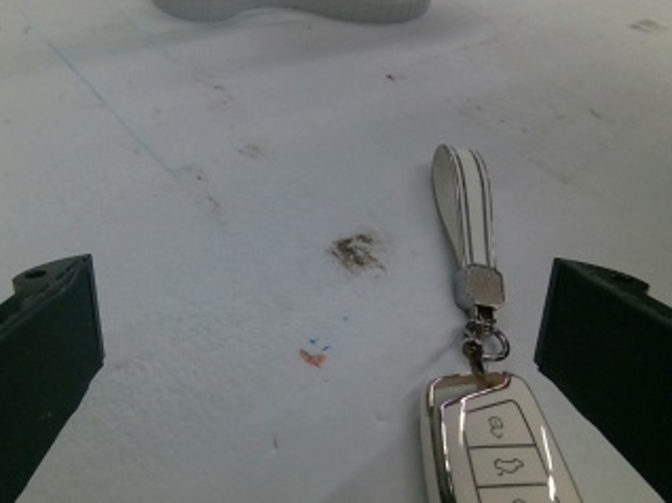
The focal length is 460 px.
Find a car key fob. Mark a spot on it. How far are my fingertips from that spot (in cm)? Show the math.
Where the fingertips would meet: at (312, 279), depth ≈ 11.4 cm
Car key fob: at (495, 463), depth ≈ 12.8 cm
Ahead = object depth - fingertip depth = 12.8 - 11.4 = 1.4 cm
Right of the fingertips ≈ 5.3 cm
Down from the fingertips ≈ 5.3 cm
Distance = √(ahead² + right² + down²) = √(1.4² + 5.3² + 5.3²) = 7.6 cm
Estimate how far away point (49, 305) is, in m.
0.072
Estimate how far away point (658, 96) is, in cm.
35.0
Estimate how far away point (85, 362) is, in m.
0.085
